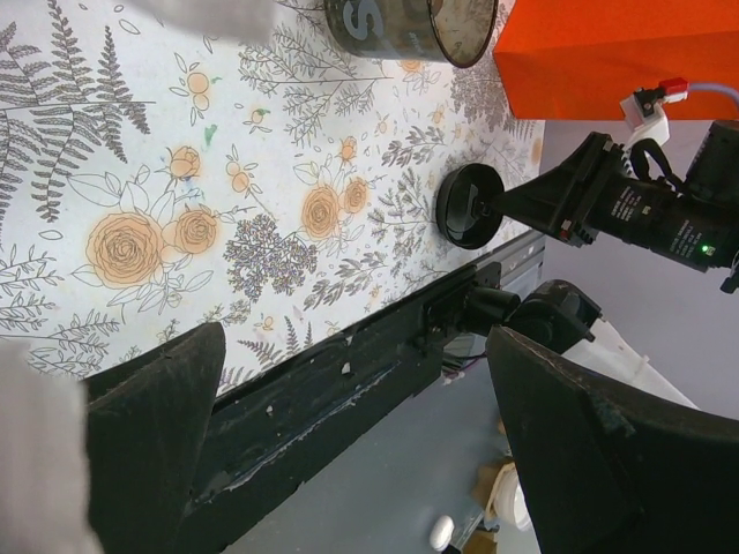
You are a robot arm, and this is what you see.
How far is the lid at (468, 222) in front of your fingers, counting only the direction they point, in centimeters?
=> 29.1
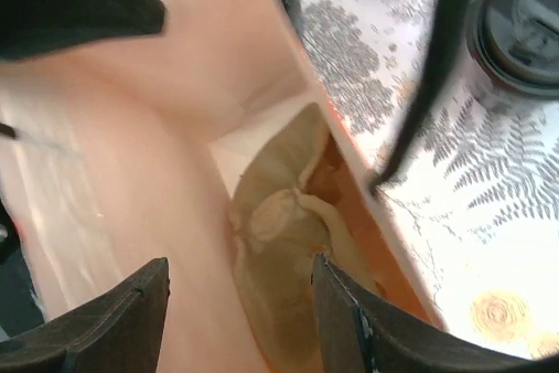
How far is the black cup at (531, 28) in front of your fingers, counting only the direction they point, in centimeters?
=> 15.9
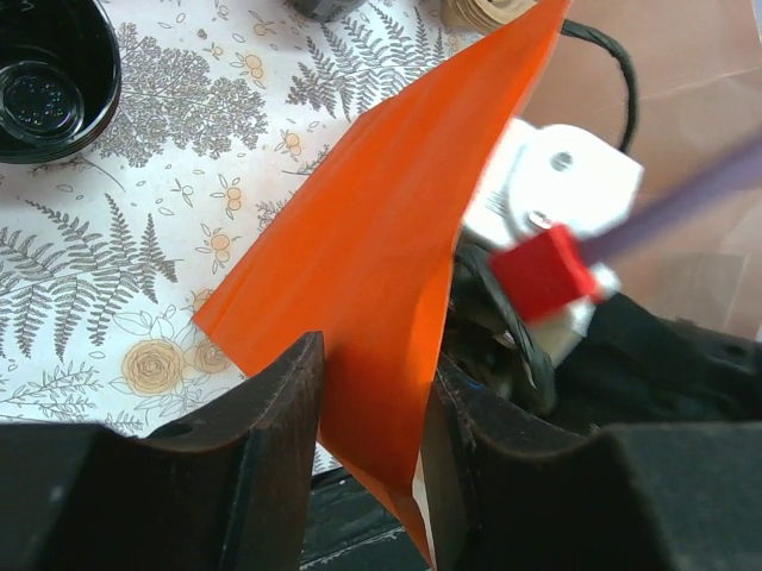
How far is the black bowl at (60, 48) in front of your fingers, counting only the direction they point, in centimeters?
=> 17.6
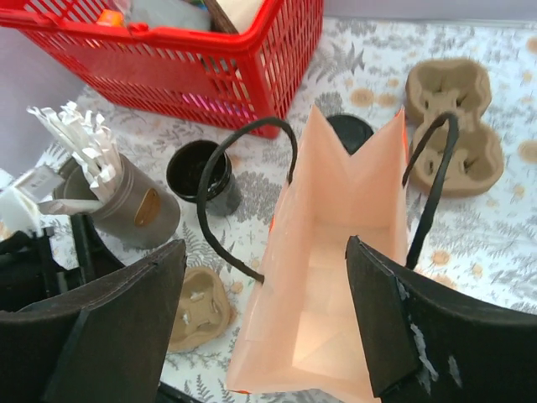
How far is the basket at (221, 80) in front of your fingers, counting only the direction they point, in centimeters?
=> 32.1
